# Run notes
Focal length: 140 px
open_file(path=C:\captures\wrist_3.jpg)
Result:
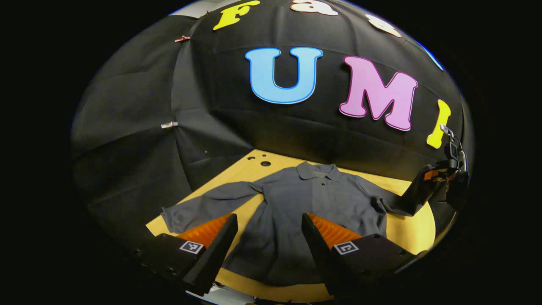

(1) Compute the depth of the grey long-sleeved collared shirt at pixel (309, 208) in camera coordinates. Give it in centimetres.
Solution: 41.0 cm
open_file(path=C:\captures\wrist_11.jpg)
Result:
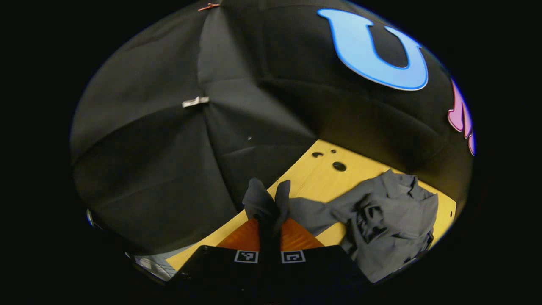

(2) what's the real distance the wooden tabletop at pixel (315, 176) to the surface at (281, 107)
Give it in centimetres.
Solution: 33.2 cm
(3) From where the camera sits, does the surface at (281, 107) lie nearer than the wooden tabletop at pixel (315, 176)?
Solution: no
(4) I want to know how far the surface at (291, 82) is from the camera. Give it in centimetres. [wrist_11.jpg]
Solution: 41.2 cm
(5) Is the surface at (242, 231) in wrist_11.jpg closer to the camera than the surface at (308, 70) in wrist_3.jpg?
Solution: yes
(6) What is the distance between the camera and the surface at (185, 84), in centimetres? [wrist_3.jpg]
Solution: 58.0 cm
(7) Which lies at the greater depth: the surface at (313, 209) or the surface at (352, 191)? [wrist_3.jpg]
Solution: the surface at (352, 191)
